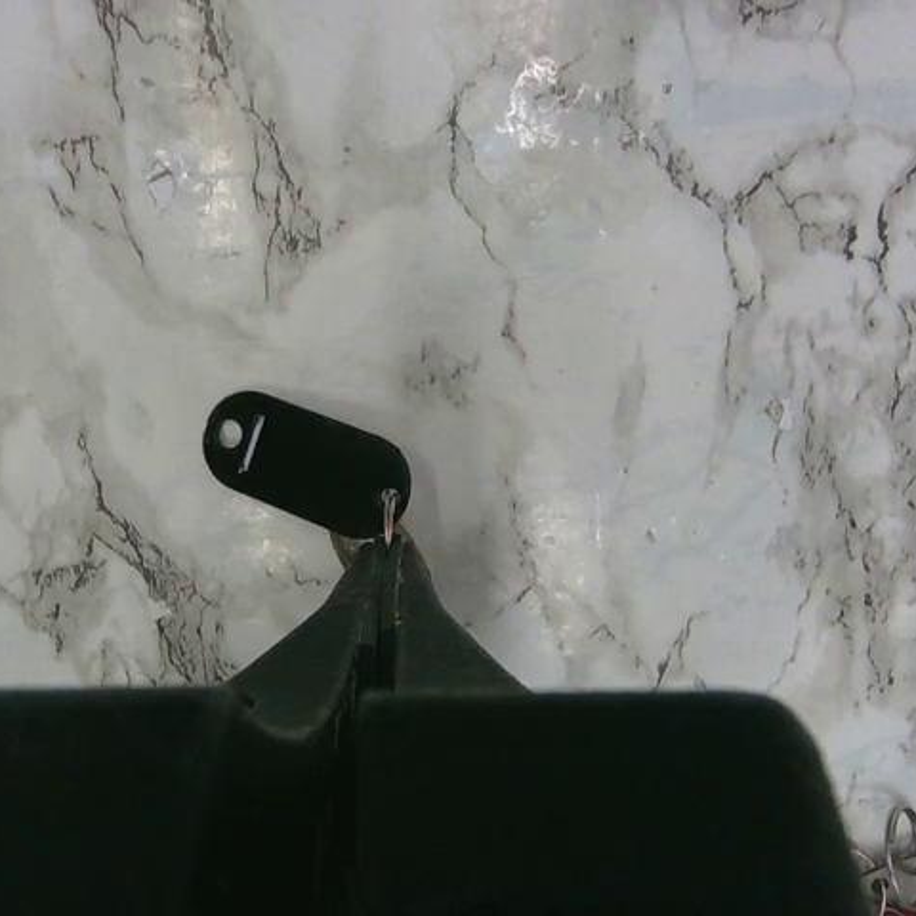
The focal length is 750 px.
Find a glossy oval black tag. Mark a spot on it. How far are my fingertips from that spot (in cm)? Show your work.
Where the fingertips would meet: at (390, 561), depth: about 14.9 cm
Glossy oval black tag: at (304, 462), depth: about 16.0 cm
Ahead = object depth - fingertip depth = 16.0 - 14.9 = 1.1 cm
Right of the fingertips: about -1.9 cm
Down from the fingertips: about -2.0 cm
Distance = sqrt(ahead^2 + right^2 + down^2) = sqrt(1.1^2 + (-1.9)^2 + (-2.0)^2) = 3.0 cm
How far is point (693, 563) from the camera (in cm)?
17.0
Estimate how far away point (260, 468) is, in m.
0.163
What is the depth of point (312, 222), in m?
0.155
